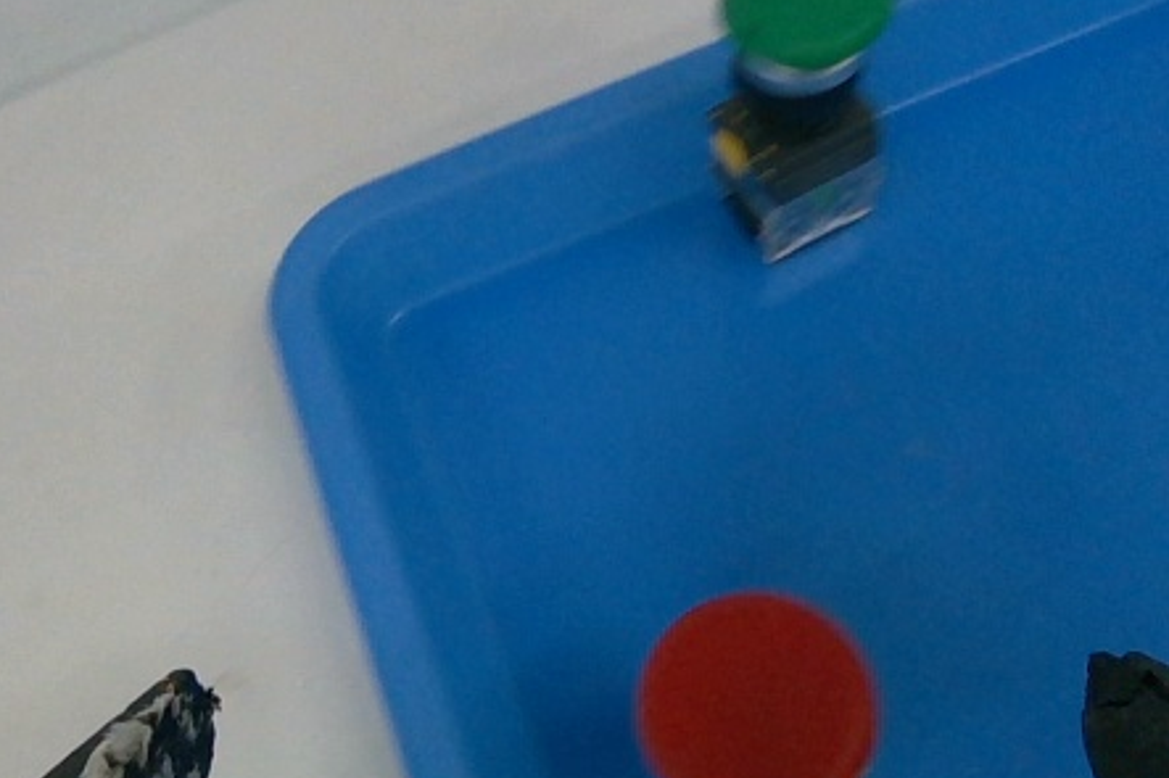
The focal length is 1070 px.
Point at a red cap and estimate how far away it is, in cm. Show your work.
Location: (758, 702)
Endpoints: (637, 714), (877, 714)
Apparent size = 877 − 637 = 240 px
Actual size ≈ 3.7 cm
Depth = focal length × actual size / apparent size = 1070 × 3.7 / 240 = 16.5 cm
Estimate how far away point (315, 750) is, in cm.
25.2
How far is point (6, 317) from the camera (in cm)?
33.0
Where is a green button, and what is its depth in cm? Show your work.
Location: (806, 3)
Endpoints: (721, 3), (890, 3)
Apparent size = 890 − 721 = 169 px
Actual size ≈ 3.6 cm
Depth = focal length × actual size / apparent size = 1070 × 3.6 / 169 = 22.8 cm
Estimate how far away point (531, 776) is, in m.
0.236
